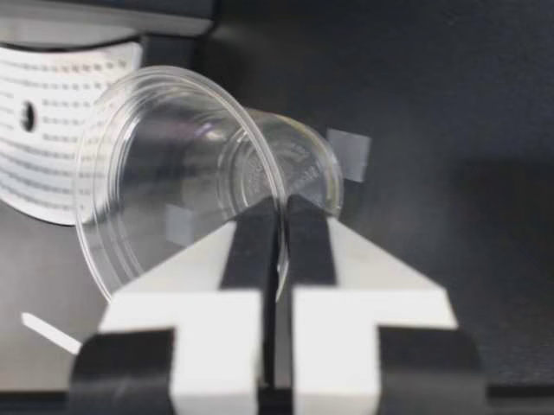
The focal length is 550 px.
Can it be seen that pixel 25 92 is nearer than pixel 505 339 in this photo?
No

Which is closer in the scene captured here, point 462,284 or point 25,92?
point 462,284

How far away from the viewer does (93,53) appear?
10.35 inches

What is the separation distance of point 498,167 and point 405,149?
0.035 meters

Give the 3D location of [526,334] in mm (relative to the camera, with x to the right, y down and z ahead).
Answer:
(88, 41, 192)

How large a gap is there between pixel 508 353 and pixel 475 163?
2.70 inches

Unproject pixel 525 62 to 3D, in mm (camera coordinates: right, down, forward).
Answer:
(83, -50, 181)

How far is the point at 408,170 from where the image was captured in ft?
0.691

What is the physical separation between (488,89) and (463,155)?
24 millimetres

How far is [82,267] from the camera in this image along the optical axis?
0.350 m

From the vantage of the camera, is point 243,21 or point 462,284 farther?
point 243,21

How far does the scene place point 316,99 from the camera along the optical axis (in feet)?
0.758

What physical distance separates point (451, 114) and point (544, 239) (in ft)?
0.176

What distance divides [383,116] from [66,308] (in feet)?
0.845

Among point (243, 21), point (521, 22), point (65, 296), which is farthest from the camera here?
point (65, 296)

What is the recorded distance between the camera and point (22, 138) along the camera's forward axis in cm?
31.3

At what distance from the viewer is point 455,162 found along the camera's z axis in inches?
7.84

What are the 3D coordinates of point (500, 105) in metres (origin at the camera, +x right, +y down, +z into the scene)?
(0.077, -0.038, 0.188)

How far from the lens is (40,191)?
0.310 m

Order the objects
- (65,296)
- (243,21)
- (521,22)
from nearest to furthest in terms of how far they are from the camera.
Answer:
(521,22) → (243,21) → (65,296)

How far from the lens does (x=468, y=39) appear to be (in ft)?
0.627

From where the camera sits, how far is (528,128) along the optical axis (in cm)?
18.3
